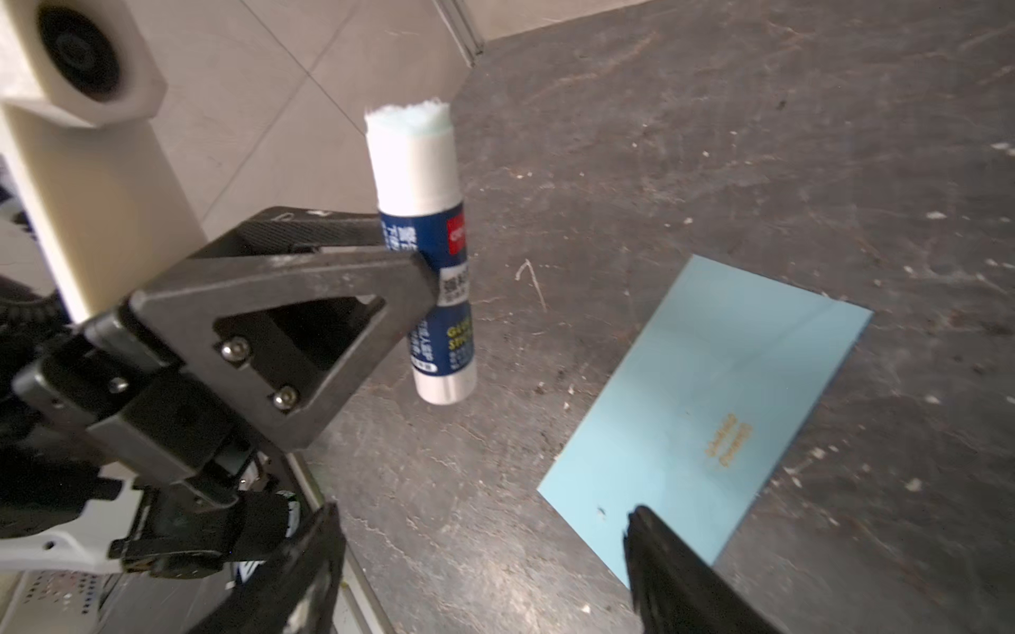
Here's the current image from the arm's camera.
Operator: Which of the glue stick located at (410, 135) or the light blue envelope located at (710, 394) would come nearer the other if slid leftward in the camera's view?
Robot: The light blue envelope
Operator: Which of the light blue envelope located at (710, 394) or the glue stick located at (410, 135) does not have the other one to its left, from the camera's view?
Robot: The glue stick
Operator: Which of the glue stick located at (410, 135) or the light blue envelope located at (710, 394) survives longer if the picture is cropped downward from its top?
Robot: The light blue envelope
Operator: In the OpenGL convention, where the camera looks down the negative z axis, which object has the more negative z value, the light blue envelope located at (710, 394) or the glue stick located at (410, 135)?
Robot: The light blue envelope
